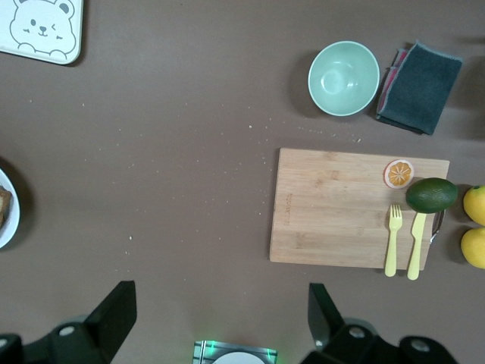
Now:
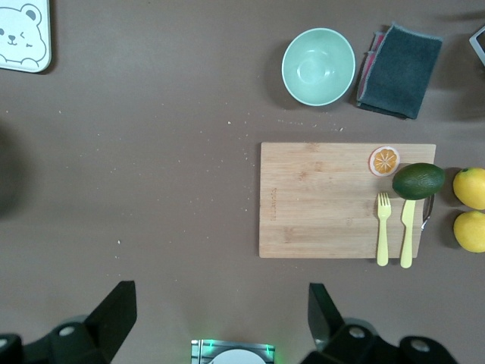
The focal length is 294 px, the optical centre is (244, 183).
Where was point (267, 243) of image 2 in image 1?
[279, 247]
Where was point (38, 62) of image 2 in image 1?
[66, 54]
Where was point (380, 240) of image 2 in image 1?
[389, 251]
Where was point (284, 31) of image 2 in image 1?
[311, 41]
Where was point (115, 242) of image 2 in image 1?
[127, 237]
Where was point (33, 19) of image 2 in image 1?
[66, 12]
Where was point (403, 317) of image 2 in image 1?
[406, 328]
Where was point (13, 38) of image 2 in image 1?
[44, 29]
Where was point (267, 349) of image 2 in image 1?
[269, 353]
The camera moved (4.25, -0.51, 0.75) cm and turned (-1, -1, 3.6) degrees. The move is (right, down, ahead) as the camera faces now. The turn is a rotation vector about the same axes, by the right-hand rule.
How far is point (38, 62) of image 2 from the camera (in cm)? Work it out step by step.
Same point in image 1: (66, 54)
Lens distortion: small
With the camera's turn undone = (66, 54) rotated by (1, 1, -3.6) degrees = (64, 61)
Disparity in x = 64 − 38 = 26 px
Pixels from centre = 64 − 244 = -180 px
Depth = (focal length × move right − pixels from centre × move ahead) ÷ disparity = (294 × 4.25 − (-180) × 0.75) ÷ 26 = (1249.5 − (-135)) ÷ 26 = 1384.5 ÷ 26 = 53.2 cm
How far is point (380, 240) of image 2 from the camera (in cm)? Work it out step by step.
Same point in image 1: (389, 251)
Lens distortion: small
With the camera's turn undone = (389, 251) rotated by (1, 1, -3.6) degrees = (399, 237)
Disparity in x = 399 − 380 = 19 px
Pixels from centre = 399 − 244 = 155 px
Depth = (focal length × move right − pixels from centre × move ahead) ÷ disparity = (294 × 4.25 − 155 × 0.75) ÷ 19 = (1249.5 − 116.25) ÷ 19 = 1133.25 ÷ 19 = 59.6 cm
